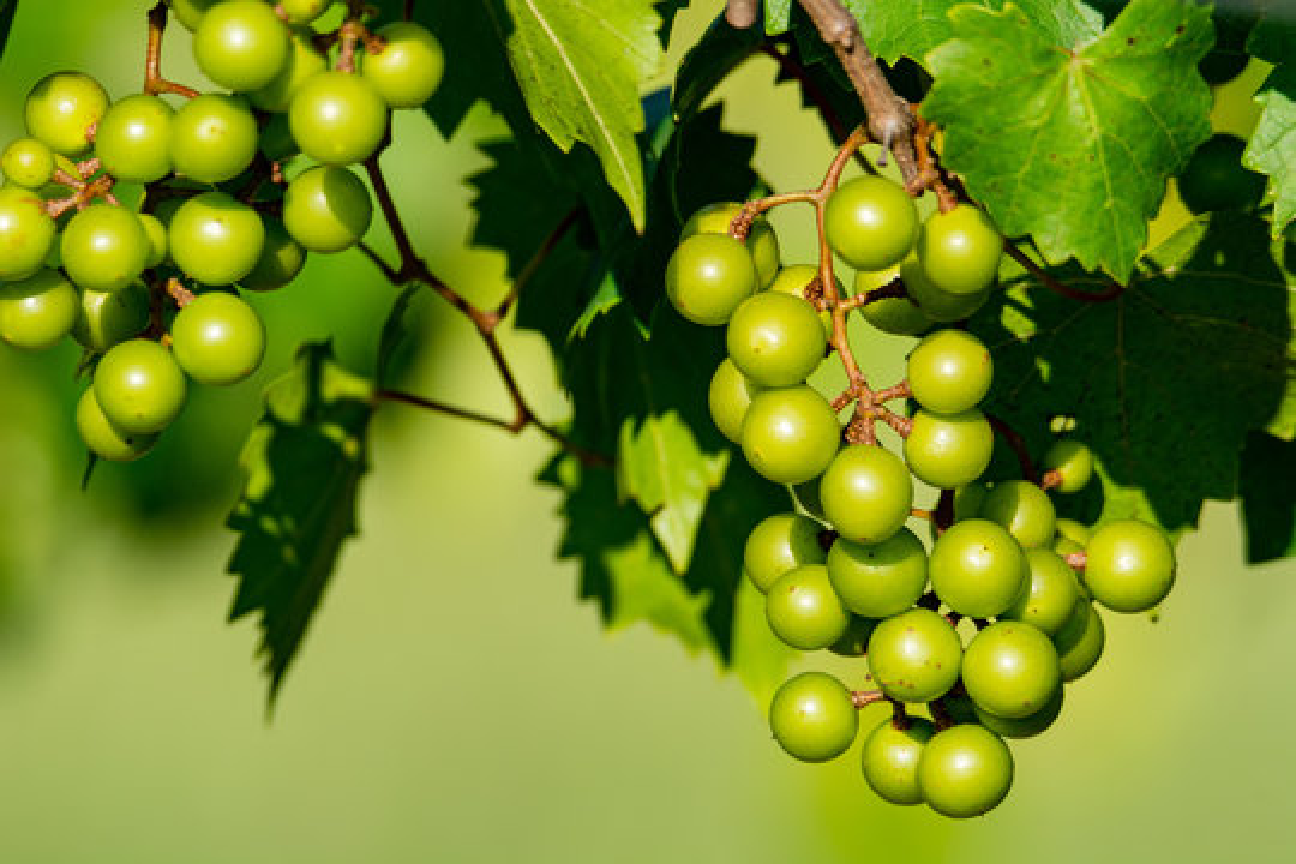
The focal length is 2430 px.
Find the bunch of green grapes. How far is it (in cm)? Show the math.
Location: (855, 500)
Endpoints: (822, 202), (1004, 793)
Apparent span = sqrt((1004 - 822)^2 + (793 - 202)^2) = 618 px
True span: about 11.8 cm
Distance from the camera = focal length * true span / apparent span = 2430 * 11.8 / 618 = 46.4 cm
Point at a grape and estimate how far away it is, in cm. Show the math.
Location: (978, 567)
Endpoints: (937, 541), (1018, 596)
Apparent span = sqrt((1018 - 937)^2 + (596 - 541)^2) = 98 px
True span: about 1.9 cm
Distance from the camera = focal length * true span / apparent span = 2430 * 1.9 / 98 = 47.1 cm
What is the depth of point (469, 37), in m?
0.545
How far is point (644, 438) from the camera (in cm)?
59.5
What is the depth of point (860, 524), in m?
0.452
